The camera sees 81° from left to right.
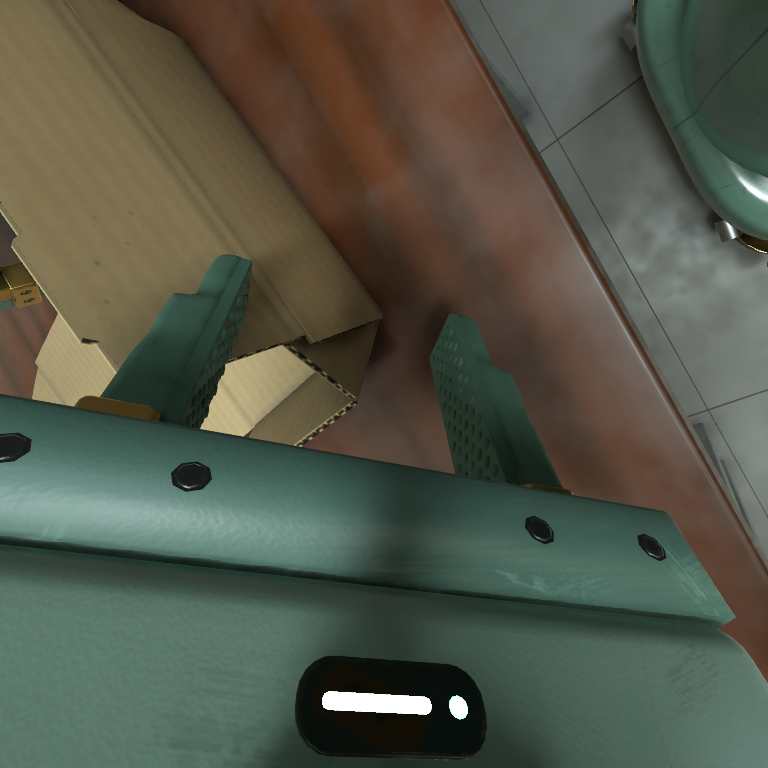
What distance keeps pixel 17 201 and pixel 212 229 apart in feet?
0.18

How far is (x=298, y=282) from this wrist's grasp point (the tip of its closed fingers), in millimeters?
43

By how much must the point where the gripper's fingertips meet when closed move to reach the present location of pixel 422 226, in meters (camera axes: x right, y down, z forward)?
(0.029, -0.047, 0.053)

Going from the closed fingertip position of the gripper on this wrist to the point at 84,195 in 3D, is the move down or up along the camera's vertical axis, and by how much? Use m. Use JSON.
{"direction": "up", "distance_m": 0.033}

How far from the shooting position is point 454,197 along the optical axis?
0.19 meters

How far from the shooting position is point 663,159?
0.79 m

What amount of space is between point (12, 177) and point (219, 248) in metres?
0.06

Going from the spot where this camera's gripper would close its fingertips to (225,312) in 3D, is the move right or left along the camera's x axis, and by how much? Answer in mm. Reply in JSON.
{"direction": "left", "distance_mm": 27}

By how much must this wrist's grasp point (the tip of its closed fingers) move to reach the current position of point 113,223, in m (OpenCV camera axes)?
(-0.070, -0.025, -0.014)

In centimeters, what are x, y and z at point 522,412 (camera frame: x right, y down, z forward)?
(3.6, 0.7, 11.6)

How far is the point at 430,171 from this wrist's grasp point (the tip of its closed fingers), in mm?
87

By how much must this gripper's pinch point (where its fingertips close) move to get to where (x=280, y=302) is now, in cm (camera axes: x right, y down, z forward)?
(-2.7, -0.7, 1.7)

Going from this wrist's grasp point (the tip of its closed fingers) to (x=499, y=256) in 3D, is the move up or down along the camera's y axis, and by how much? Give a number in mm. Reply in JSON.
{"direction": "up", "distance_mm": 31}

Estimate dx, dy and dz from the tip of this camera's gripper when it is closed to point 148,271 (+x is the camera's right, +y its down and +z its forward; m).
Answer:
(-0.059, -0.010, -0.015)

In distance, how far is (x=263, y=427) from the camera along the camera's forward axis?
26.5 cm

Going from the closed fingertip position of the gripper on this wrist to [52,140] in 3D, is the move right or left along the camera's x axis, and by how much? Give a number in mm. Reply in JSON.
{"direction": "left", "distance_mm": 89}

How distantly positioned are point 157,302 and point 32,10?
0.406 feet

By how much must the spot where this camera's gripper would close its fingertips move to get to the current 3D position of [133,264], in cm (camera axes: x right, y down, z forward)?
(-6.3, -1.2, -1.7)

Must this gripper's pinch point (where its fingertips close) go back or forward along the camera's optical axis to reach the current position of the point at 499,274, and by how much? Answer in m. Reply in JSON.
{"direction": "forward", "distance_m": 0.044}

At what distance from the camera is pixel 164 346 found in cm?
9.4
